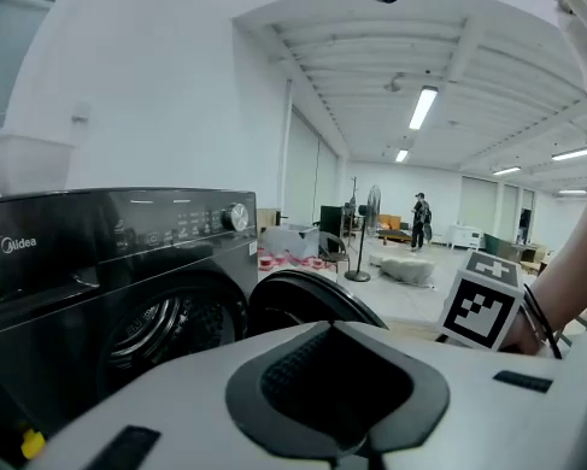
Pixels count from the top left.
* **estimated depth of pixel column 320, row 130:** 3.51 m
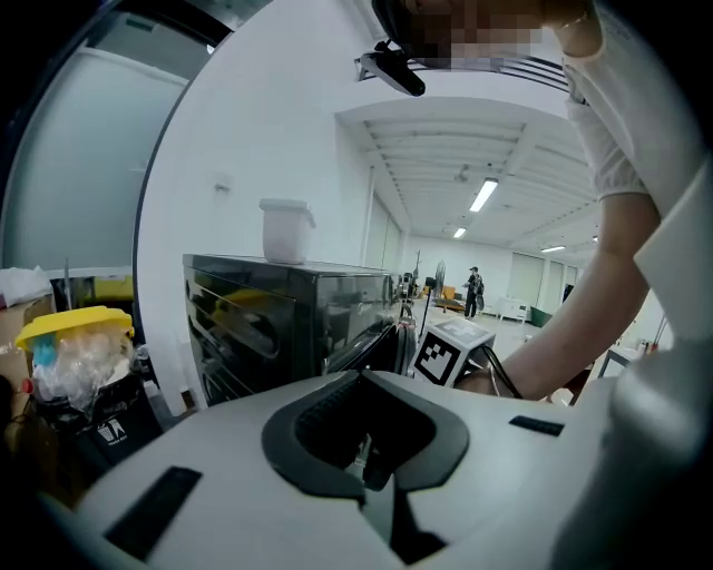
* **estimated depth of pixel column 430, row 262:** 5.53 m
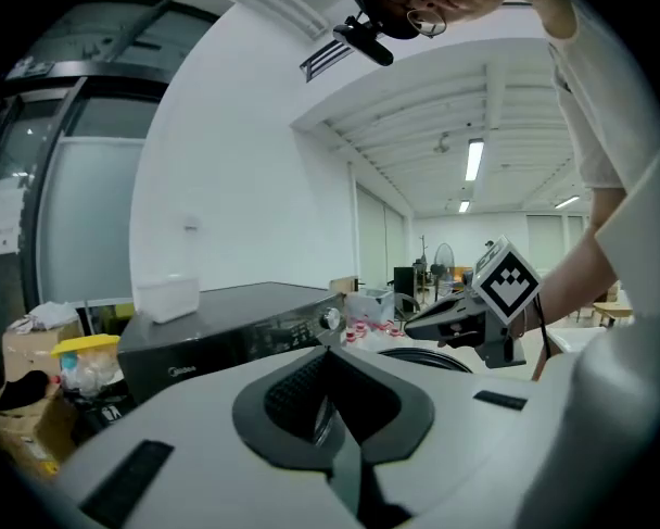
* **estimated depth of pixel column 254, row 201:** 1.18 m
